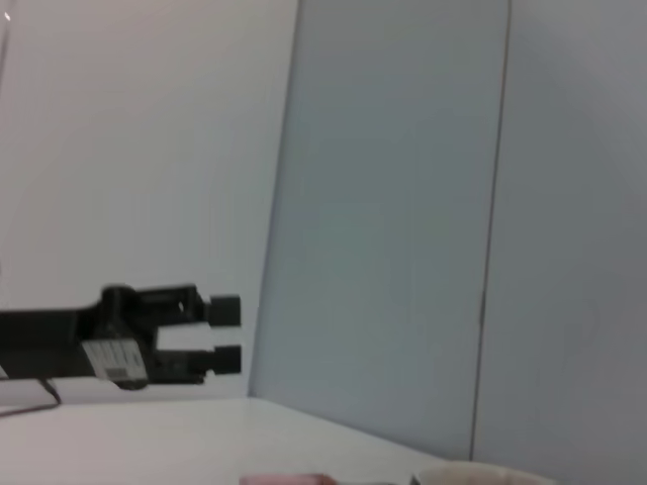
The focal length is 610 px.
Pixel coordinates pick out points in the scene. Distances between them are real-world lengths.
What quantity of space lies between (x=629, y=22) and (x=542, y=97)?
10.8 centimetres

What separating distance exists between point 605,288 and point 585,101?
197 millimetres

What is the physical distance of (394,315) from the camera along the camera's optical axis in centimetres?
77.5

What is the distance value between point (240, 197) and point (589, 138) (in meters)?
0.496

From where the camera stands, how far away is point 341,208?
867mm

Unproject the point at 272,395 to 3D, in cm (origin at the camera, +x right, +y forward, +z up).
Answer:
(-8.6, 90.8, -22.5)

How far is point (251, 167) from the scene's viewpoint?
93.7cm

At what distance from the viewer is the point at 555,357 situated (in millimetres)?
627

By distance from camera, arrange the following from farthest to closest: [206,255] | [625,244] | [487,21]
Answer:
[206,255] > [487,21] > [625,244]

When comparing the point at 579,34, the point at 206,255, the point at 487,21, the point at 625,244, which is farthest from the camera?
the point at 206,255

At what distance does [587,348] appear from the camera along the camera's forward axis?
606 mm

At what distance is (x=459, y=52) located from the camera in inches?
30.21

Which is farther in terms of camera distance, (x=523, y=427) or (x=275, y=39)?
(x=275, y=39)

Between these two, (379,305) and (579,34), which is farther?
(379,305)

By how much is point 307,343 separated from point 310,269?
0.349 feet

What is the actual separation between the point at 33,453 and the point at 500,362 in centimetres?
46.5

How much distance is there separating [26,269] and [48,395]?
154mm

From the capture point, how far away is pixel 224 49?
0.902 m

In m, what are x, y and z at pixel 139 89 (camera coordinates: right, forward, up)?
(-0.252, 0.811, 0.204)

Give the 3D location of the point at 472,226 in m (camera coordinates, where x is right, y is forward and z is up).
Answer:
(0.166, 0.716, 0.020)

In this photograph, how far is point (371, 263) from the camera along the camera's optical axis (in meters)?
0.814

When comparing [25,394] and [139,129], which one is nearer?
[25,394]

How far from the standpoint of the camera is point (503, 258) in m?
0.682
